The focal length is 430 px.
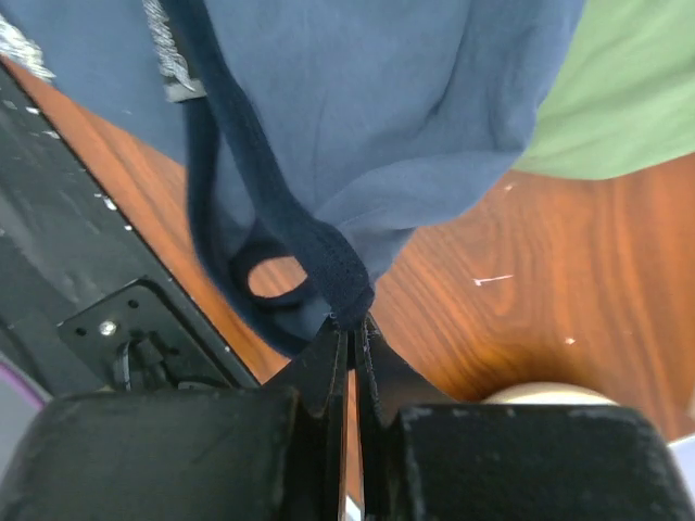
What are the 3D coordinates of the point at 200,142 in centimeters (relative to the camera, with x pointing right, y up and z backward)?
(-6.6, 5.3, -18.1)

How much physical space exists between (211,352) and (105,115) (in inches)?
6.26

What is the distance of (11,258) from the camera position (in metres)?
0.25

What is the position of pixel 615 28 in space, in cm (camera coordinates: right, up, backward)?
(11.1, 10.2, -18.1)

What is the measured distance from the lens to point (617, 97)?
0.19 metres

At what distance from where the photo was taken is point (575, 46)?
18.3 centimetres

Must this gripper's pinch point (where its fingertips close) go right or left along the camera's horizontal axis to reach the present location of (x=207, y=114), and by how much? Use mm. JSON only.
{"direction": "left", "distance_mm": 60}

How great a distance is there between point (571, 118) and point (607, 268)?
0.430 ft

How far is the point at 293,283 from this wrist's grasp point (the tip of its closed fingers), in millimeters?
125

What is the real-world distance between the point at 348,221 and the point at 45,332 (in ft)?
0.71

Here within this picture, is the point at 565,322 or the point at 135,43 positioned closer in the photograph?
the point at 135,43

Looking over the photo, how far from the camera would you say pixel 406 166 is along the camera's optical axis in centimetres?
18.4

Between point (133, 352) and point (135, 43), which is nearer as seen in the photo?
point (135, 43)

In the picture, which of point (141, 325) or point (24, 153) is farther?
point (141, 325)

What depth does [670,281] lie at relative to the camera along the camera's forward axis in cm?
28.8

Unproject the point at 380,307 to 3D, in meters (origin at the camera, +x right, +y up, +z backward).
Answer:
(0.016, -0.027, -0.282)

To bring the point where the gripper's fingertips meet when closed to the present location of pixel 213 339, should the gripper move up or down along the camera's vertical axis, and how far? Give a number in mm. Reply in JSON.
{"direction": "down", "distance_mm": 30}

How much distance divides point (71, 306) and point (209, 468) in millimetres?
285

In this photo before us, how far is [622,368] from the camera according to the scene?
319 millimetres

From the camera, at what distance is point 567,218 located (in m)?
0.26

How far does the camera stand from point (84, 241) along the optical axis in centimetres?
24.7

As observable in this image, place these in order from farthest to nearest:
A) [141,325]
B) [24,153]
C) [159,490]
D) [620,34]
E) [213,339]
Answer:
[213,339], [141,325], [24,153], [620,34], [159,490]

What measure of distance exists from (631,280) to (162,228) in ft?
0.99

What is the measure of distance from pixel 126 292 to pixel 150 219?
4.6cm

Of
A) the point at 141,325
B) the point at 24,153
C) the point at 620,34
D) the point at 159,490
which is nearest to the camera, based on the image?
the point at 159,490

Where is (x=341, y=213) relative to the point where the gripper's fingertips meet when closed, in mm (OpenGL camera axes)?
(-5, 42, -39)

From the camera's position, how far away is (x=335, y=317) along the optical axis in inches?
5.19
